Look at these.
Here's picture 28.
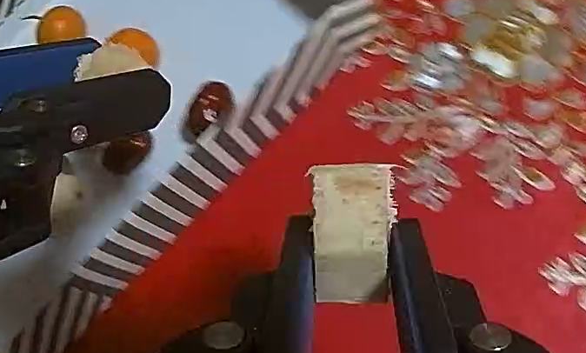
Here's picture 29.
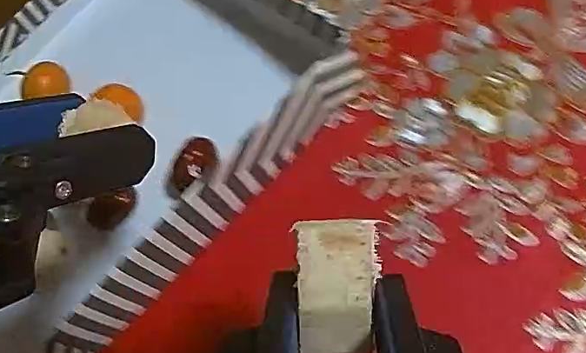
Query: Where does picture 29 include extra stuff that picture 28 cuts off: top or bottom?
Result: top
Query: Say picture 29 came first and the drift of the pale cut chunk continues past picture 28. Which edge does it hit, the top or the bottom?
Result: the top
